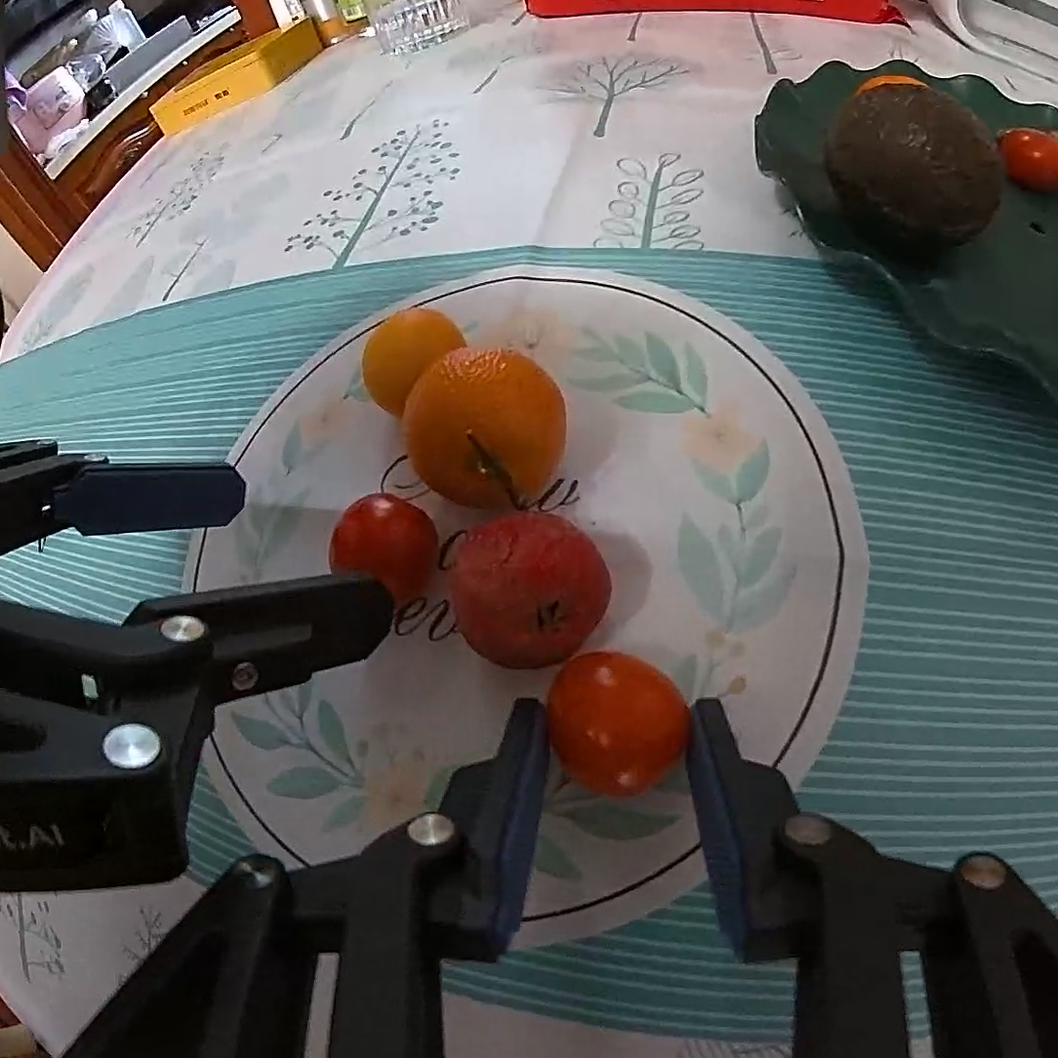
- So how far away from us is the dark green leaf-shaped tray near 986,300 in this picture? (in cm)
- Maybe 16.0 cm.
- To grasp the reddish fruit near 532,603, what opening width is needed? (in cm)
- Just about 3.4 cm.
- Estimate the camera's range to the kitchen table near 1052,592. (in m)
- The kitchen table near 1052,592 sits about 0.129 m away.
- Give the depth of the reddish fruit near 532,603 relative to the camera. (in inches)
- About 4.7 in.
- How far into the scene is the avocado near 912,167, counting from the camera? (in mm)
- 130 mm or so.
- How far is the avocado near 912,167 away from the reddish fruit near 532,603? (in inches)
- I'd say 6.3 in.
